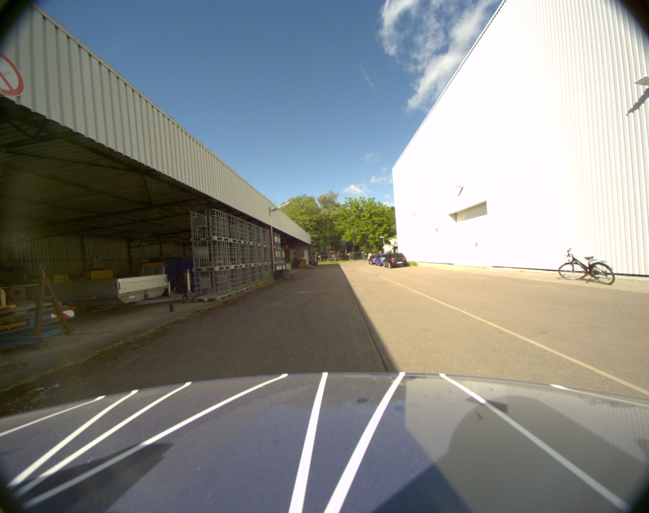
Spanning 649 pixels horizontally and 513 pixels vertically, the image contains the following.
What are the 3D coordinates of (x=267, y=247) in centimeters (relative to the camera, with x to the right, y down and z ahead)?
(-390, -76, 1525)

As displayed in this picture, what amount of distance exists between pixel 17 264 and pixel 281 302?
54.1 feet

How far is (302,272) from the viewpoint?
24108 millimetres

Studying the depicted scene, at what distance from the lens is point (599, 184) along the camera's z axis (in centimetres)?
840

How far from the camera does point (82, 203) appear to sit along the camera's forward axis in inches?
436

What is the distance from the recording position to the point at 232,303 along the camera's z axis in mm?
8672

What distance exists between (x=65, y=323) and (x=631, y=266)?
15708 millimetres

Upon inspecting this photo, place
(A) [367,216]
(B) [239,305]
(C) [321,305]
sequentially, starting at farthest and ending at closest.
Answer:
1. (A) [367,216]
2. (B) [239,305]
3. (C) [321,305]

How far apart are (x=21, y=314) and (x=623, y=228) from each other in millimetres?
16449

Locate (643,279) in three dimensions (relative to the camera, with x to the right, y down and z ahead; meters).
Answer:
(10.52, 0.68, 7.54)

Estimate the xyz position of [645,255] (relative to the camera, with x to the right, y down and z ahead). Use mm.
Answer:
(10235, -117, 7304)

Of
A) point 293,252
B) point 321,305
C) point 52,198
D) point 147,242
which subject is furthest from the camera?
point 293,252

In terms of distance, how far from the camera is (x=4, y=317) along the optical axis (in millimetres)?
3951

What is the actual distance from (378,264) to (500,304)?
22.7m

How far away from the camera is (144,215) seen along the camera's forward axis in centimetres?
1454

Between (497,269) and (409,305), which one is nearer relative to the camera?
(409,305)

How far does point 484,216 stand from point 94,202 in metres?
22.9

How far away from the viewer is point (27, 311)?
4.42 metres

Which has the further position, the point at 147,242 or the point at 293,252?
the point at 293,252

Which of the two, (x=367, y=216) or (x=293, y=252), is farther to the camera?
(x=367, y=216)

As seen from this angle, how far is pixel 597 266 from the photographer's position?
23.2 ft

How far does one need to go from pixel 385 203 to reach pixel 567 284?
50.4 metres

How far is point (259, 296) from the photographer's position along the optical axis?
34.4ft
